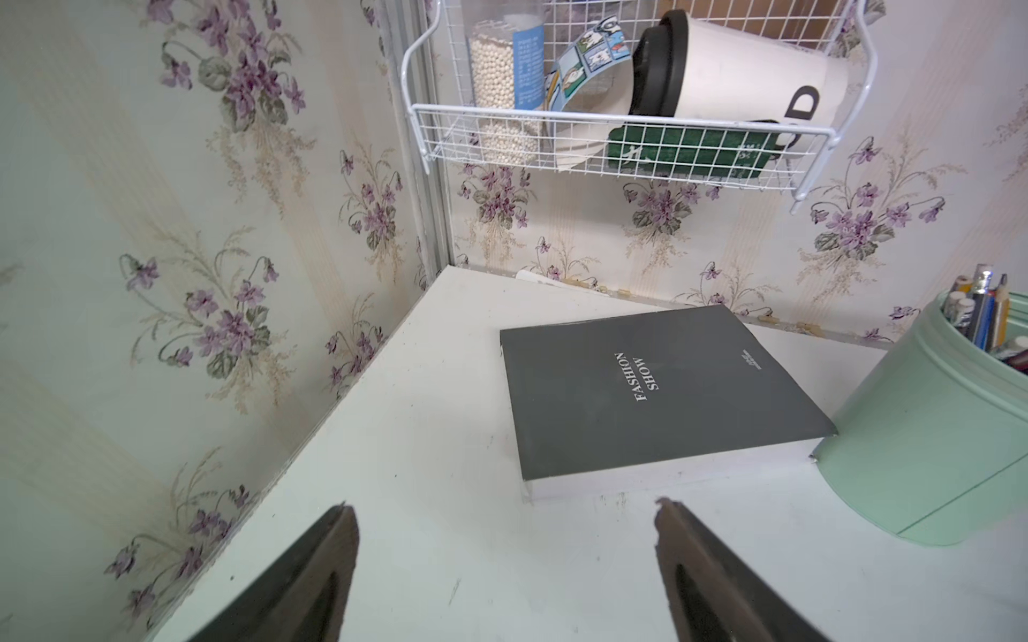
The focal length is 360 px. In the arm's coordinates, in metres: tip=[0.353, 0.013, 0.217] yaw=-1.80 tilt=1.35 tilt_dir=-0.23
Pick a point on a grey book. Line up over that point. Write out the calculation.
Grey book: pixel (657, 389)
Going straight down, the gripper lands: below the picture
Offset right in the picture: about 0.143 m
Offset up in the picture: about 0.179 m
Picture right, in the arm's axes = (cos(yaw), sin(yaw)) = (cos(-1.80), sin(-1.80)) = (-0.227, -0.974)
Picture up, in the arm's axes = (-sin(yaw), cos(yaw)) = (0.974, -0.227)
Move = offset right * picture right + offset up * picture up = 0.143 * (-0.227, -0.974) + 0.179 * (0.974, -0.227) = (0.142, -0.180) m
New position = tip + move = (0.353, 0.013) + (0.142, -0.180) = (0.495, -0.167) m
Distance to move = sqrt(0.142^2 + (-0.180)^2) = 0.229 m
Already lined up (within 0.02 m)? 0.229 >= 0.02, so no
